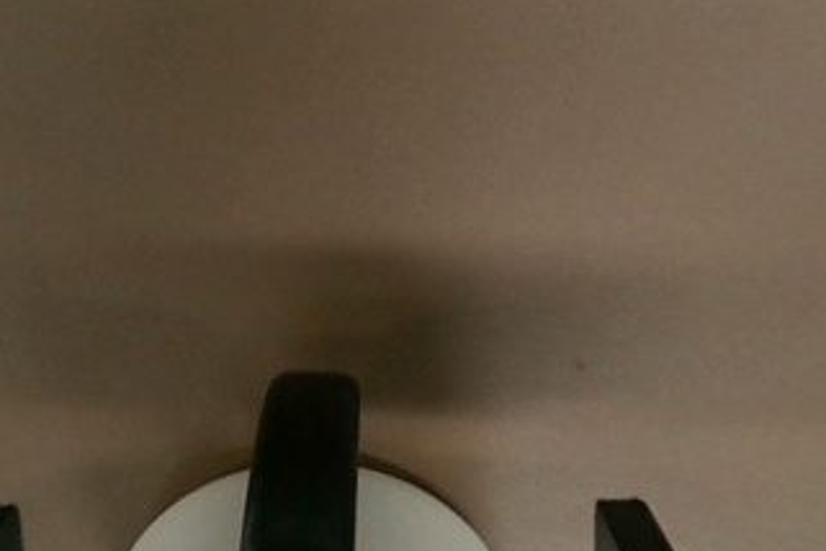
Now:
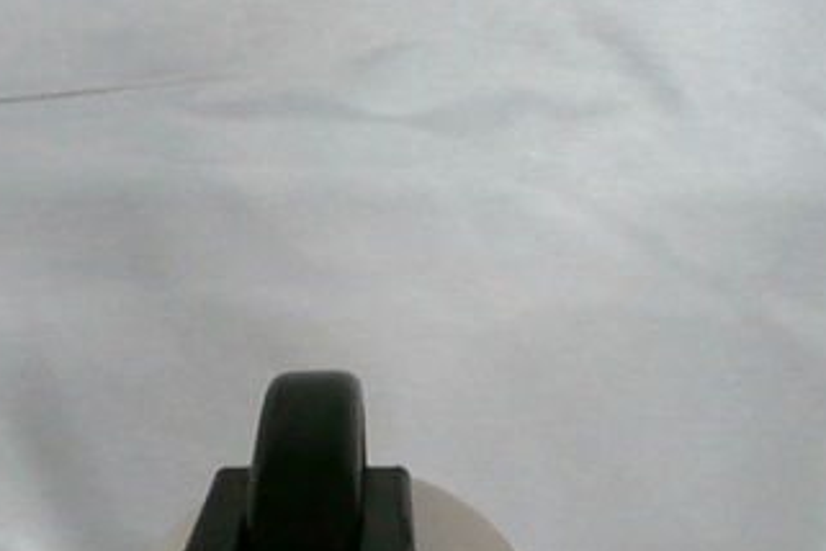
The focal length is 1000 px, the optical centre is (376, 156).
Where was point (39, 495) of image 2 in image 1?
out of view
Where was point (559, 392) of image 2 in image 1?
out of view
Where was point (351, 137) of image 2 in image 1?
out of view
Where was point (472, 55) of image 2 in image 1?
out of view
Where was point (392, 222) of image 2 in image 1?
out of view
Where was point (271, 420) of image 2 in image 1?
on the gripper
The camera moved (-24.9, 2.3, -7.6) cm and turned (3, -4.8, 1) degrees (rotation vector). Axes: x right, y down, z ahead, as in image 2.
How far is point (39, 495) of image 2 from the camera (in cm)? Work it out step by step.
Match in image 1: out of view, so can't triangulate
Estimated depth ≈ 32.8 cm
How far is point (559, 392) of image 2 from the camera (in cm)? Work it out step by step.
Match in image 1: out of view, so can't triangulate
Estimated depth ≈ 30.1 cm
